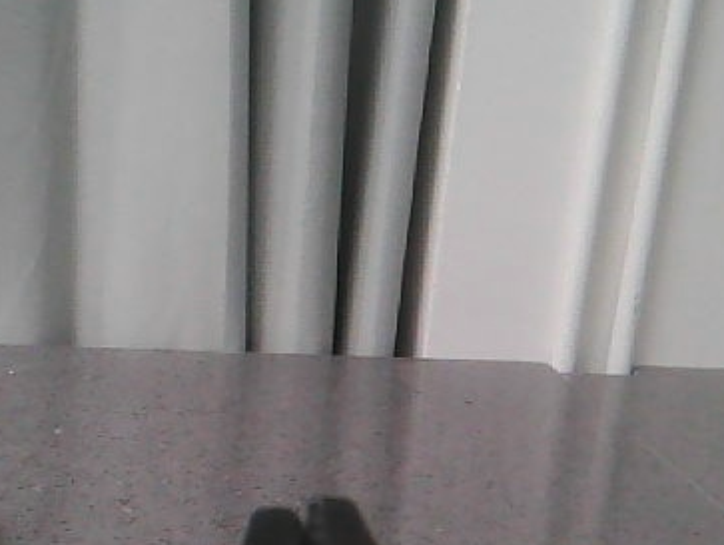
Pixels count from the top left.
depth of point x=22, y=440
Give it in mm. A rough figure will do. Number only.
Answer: 573
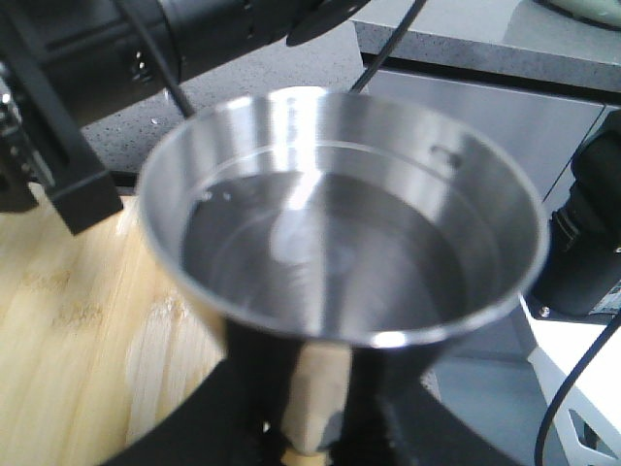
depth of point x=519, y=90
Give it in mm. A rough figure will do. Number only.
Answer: 727
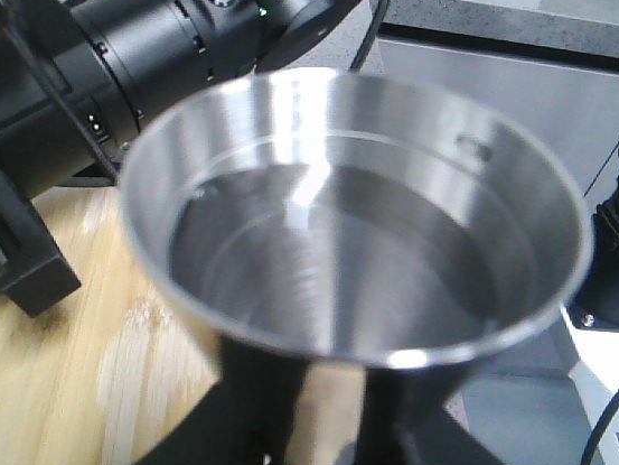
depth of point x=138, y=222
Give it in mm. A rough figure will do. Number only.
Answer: 71
